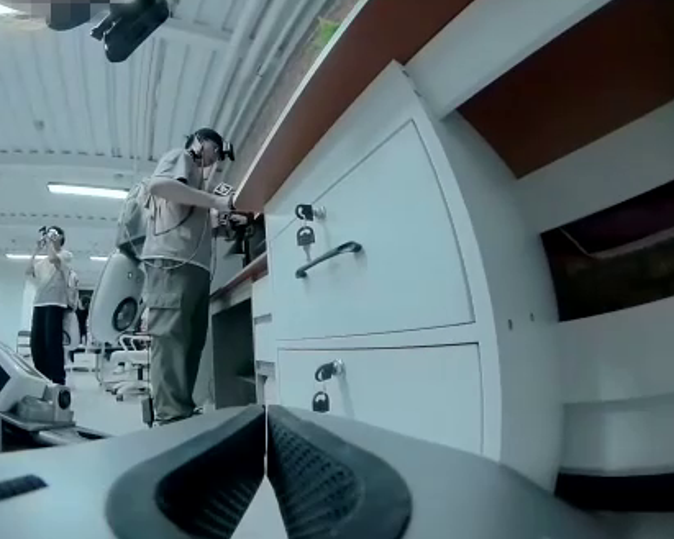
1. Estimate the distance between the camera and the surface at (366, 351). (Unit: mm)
about 240 mm
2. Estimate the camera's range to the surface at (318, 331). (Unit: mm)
about 301 mm
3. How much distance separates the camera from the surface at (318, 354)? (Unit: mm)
about 297 mm
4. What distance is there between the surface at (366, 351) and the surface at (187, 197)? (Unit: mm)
about 988 mm
